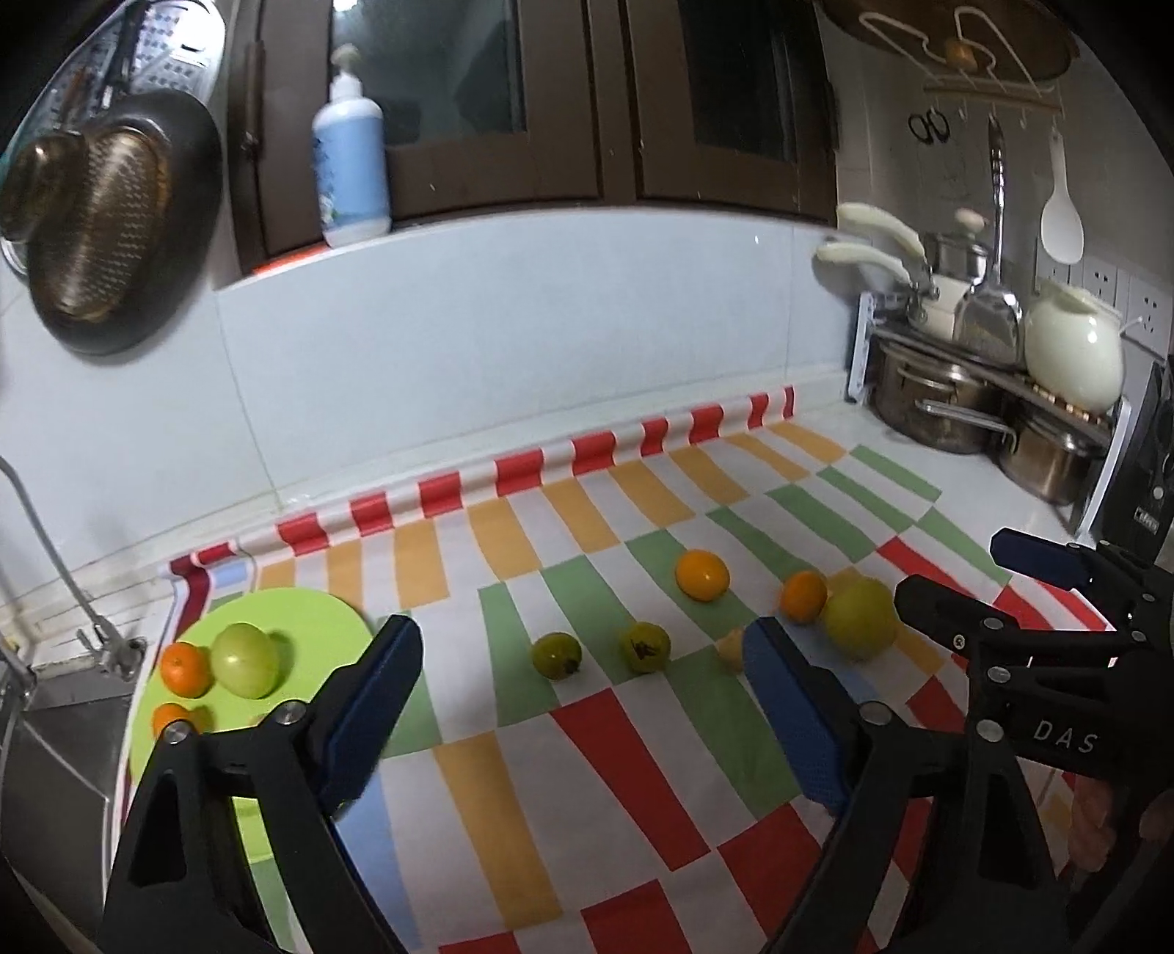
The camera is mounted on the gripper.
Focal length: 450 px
<question>Give the 3D coordinates of the apple relative to the camera origin, in millimetres, with the axis convention x forward, y right, z up.</question>
<answer>(209, -211, -96)</answer>
